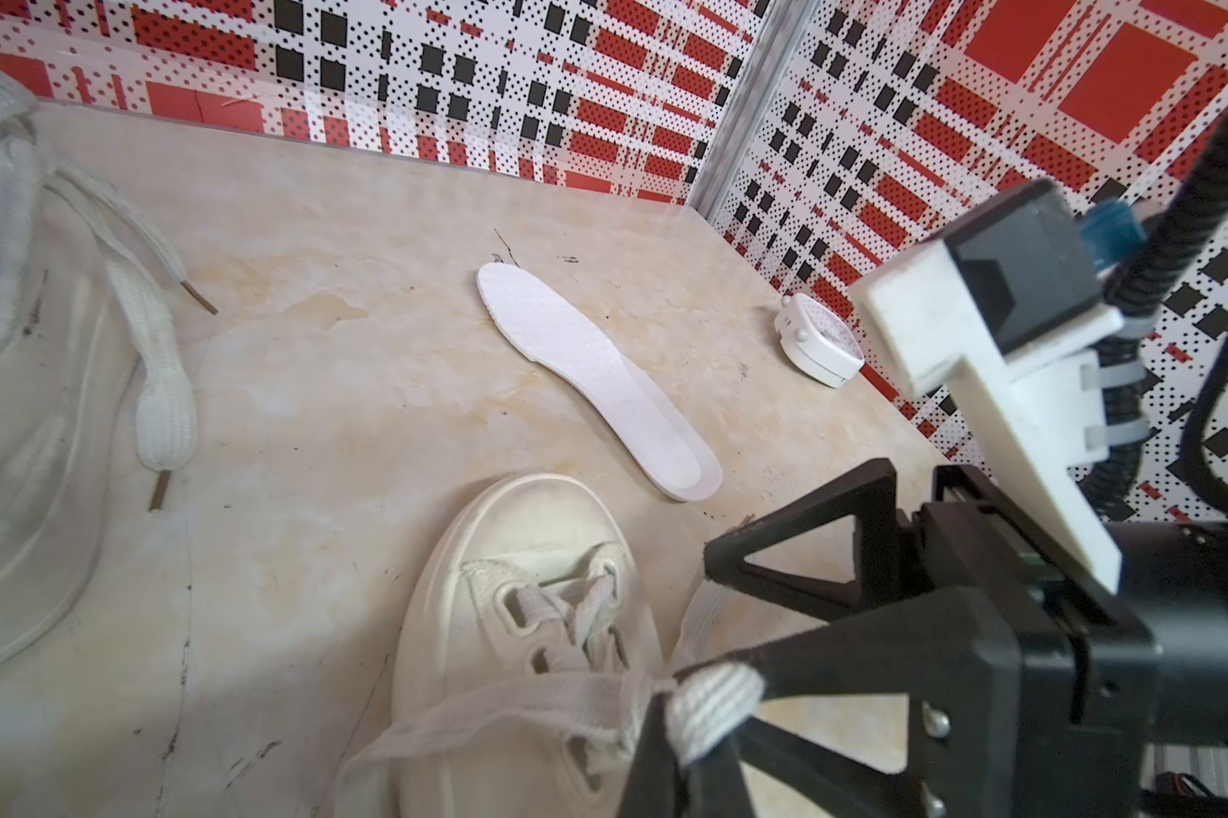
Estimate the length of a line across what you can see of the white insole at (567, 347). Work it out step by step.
Actual size: about 23.9 cm
Edges: (484, 265), (714, 492)
Size in pixels = sqrt((714 - 484)^2 + (492 - 265)^2) = 323 px
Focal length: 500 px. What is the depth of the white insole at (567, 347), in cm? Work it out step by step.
Distance = focal length * actual size / size in pixels = 500 * 23.9 / 323 = 37.0 cm
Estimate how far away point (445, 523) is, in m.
0.246
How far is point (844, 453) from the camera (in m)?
0.464
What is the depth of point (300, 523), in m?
0.217
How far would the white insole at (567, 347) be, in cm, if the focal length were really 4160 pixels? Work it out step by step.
Distance = focal length * actual size / size in pixels = 4160 * 23.9 / 323 = 307.8 cm
